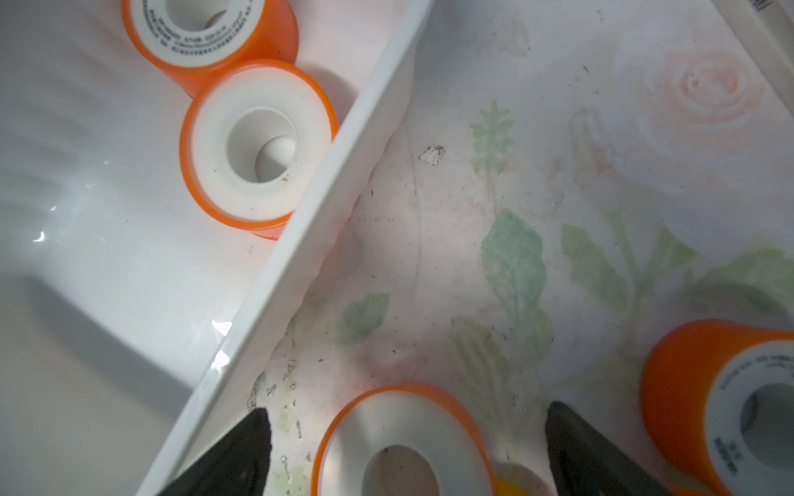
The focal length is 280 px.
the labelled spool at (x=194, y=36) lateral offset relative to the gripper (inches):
left 3.7
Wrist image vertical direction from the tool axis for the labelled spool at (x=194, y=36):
up
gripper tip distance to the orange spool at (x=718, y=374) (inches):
5.0
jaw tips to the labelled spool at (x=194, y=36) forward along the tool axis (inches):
3.6
